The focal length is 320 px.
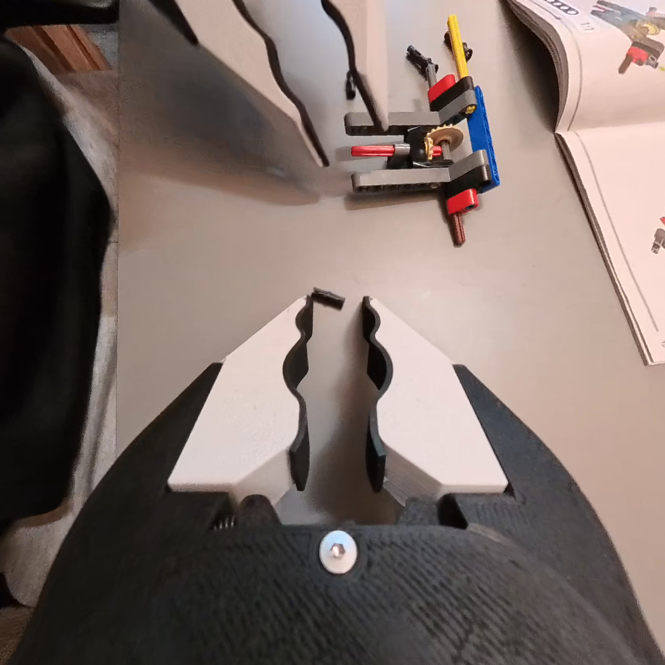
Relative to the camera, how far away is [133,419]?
144 millimetres

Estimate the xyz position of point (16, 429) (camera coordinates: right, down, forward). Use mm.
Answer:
(-155, 48, 162)

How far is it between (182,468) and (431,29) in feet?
0.919

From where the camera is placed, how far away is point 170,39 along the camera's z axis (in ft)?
0.665

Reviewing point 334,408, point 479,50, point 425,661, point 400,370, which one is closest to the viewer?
point 425,661

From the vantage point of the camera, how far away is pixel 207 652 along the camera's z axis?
41 millimetres

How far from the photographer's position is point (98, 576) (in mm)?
51

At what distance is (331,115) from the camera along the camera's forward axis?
187mm

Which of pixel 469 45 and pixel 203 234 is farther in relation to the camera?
pixel 469 45

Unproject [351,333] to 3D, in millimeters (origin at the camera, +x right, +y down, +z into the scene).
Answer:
(9, 0, 153)

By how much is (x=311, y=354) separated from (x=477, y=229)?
10.9cm

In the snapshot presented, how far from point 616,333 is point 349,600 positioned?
0.576 ft

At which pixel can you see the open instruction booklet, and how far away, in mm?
(638, 154), 172 mm

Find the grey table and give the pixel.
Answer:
(411, 319)

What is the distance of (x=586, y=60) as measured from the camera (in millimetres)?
167

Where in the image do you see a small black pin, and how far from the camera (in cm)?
[328, 298], 15.5 cm

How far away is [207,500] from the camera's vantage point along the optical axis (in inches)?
2.41

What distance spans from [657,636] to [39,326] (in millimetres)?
308

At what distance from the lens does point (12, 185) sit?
0.164 m

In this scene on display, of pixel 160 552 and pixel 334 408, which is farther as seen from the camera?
pixel 334 408
